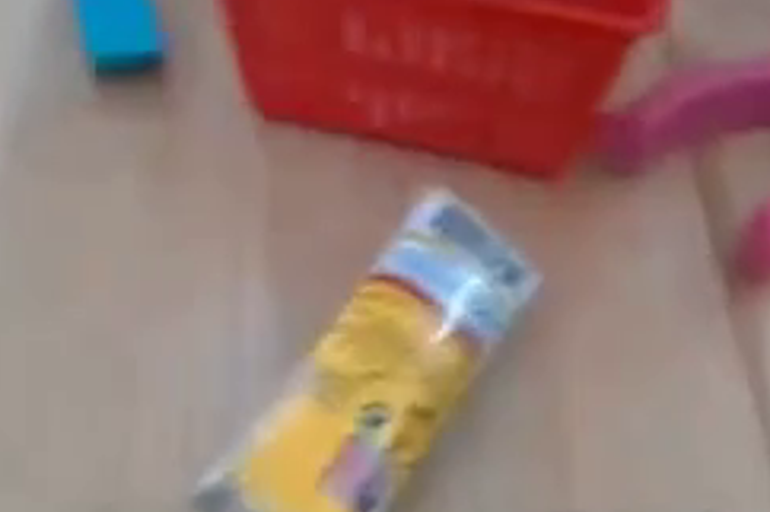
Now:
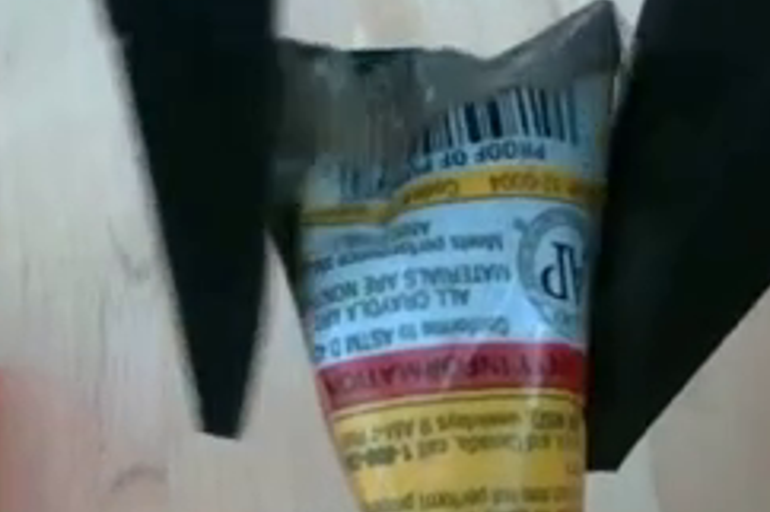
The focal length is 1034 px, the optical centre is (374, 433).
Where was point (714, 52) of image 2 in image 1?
moved
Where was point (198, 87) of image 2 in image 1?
moved
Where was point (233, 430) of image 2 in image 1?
moved
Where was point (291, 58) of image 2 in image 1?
moved
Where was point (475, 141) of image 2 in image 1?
out of view
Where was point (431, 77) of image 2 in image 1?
out of view
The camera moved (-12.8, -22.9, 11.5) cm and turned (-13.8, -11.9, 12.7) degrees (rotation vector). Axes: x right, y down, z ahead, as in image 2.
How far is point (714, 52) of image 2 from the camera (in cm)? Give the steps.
In image 1: it moved, so can't triangulate
Depth ~ 7.9 cm
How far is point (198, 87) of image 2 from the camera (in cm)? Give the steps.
In image 1: it moved, so can't triangulate
Depth ~ 7.4 cm
